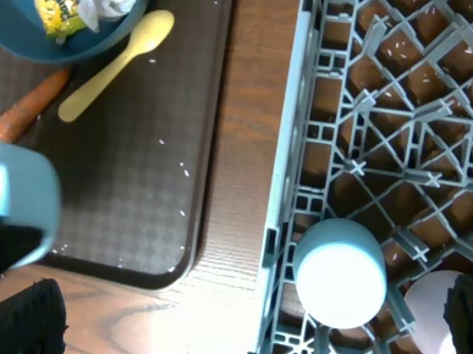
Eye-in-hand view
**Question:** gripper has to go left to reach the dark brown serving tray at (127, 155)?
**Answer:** yes

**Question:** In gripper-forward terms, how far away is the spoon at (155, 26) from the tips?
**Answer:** about 13.7 in

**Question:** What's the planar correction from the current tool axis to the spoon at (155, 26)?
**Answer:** 3.7 in to the left and 1.4 in up

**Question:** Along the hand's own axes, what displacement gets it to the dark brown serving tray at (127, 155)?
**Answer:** 5.0 in to the left, 3.6 in down and 12.2 in forward

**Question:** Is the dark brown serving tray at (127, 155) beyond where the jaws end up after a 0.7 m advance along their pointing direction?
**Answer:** no

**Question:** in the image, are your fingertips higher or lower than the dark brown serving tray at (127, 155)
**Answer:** lower

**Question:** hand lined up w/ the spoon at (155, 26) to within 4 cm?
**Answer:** no

